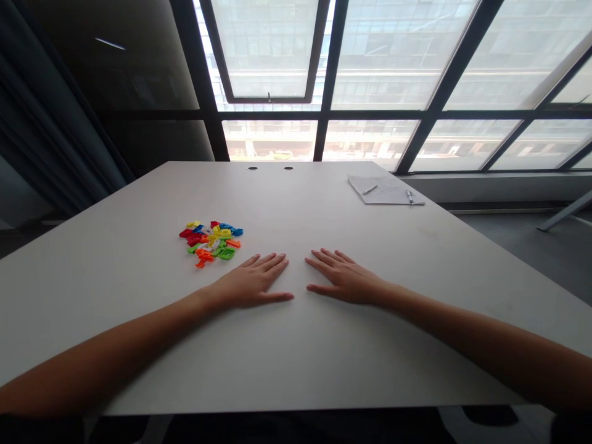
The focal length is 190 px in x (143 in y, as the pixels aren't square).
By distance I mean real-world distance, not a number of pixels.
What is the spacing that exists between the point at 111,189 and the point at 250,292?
1.881 m

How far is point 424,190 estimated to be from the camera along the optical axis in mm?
1731

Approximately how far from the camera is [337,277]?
370 mm

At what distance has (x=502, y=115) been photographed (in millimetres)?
1757

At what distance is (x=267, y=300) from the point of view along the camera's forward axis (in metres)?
0.348

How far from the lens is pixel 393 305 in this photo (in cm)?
32.3

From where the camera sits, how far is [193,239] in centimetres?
48.8

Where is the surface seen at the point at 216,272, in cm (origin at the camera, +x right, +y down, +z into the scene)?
(-18.0, 15.1, 42.1)

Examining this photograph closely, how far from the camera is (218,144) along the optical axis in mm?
1509

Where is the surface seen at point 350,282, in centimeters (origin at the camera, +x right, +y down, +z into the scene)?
(9.6, 14.6, 35.6)

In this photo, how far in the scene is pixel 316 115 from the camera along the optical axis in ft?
4.587

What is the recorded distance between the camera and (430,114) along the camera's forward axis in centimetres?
150.7

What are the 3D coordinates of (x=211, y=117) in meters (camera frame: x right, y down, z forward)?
(-0.630, -1.024, 1.376)
